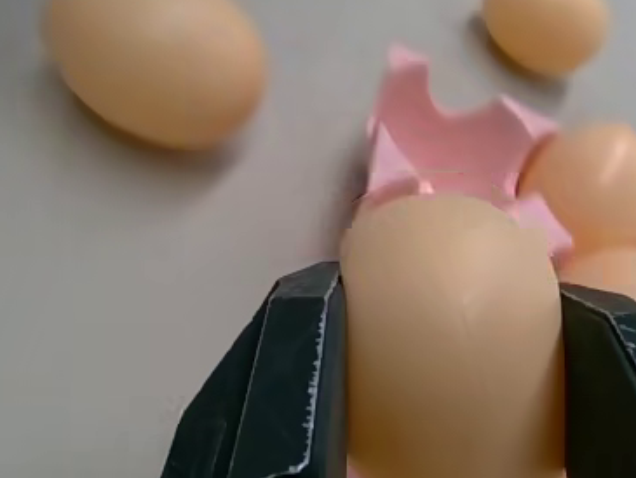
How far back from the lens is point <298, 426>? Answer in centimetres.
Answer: It's roughly 6.3 centimetres from the lens.
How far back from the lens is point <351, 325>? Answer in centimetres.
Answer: It's roughly 8.8 centimetres from the lens.
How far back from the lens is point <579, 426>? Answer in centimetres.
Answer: It's roughly 8.0 centimetres from the lens.
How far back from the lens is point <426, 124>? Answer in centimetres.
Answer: It's roughly 19.5 centimetres from the lens.
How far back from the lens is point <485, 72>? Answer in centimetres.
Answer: It's roughly 24.8 centimetres from the lens.
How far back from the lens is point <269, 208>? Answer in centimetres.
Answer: It's roughly 17.7 centimetres from the lens.
